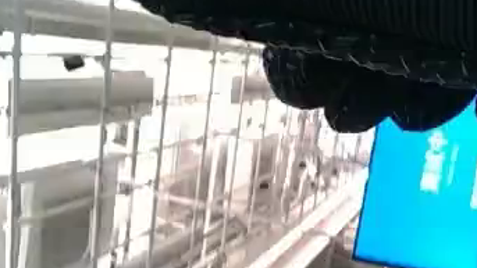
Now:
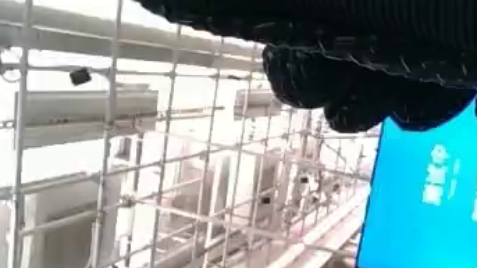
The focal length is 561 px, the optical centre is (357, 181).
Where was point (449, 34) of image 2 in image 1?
on the gripper
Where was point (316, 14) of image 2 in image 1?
on the gripper
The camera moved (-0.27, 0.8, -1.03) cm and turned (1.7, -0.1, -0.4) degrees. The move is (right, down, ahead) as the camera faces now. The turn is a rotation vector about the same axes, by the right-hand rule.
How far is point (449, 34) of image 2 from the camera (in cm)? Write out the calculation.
Same point in image 1: it moves with the camera, so can't triangulate
Depth ≈ 6.3 cm
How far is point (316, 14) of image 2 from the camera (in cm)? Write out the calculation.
Same point in image 1: it moves with the camera, so can't triangulate
Depth ≈ 6.7 cm
